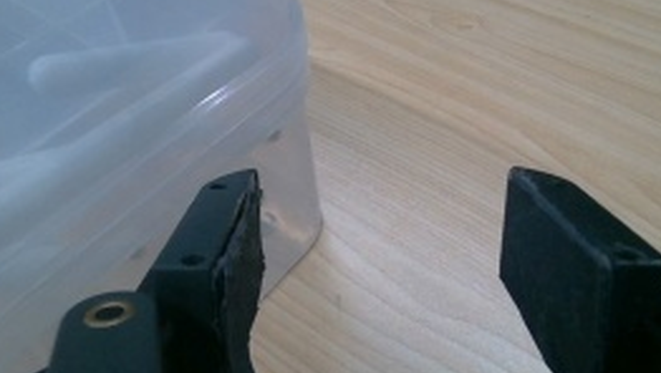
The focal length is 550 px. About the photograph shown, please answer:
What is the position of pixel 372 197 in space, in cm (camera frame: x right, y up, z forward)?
(2.1, -0.6, 27.3)

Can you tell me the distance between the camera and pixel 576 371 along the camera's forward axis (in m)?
0.079

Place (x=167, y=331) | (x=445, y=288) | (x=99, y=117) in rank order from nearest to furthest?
(x=167, y=331) → (x=99, y=117) → (x=445, y=288)

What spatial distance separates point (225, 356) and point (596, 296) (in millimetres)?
50

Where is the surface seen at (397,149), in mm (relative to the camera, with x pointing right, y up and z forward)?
(36, 19, 291)

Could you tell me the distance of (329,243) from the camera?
0.854 ft

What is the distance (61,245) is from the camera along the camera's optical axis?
0.144 metres

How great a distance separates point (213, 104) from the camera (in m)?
0.165

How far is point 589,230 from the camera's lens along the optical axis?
78 millimetres

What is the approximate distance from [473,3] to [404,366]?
251 mm

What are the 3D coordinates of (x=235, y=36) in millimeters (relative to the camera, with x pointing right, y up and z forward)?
(-28, 45, 163)

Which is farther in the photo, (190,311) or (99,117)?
(99,117)

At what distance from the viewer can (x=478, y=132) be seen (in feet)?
0.962

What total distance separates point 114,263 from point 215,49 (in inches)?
2.68

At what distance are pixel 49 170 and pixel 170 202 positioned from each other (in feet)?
0.124

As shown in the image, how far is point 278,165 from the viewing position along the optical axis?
8.12 inches

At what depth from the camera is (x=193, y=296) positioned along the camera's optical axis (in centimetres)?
7.2

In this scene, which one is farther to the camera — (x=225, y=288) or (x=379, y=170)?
(x=379, y=170)

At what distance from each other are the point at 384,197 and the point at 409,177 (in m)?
0.018

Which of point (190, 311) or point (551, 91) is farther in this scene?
point (551, 91)

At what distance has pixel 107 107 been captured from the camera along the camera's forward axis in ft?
0.465

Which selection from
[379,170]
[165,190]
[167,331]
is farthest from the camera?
[379,170]

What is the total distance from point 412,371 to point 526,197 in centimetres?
14.4
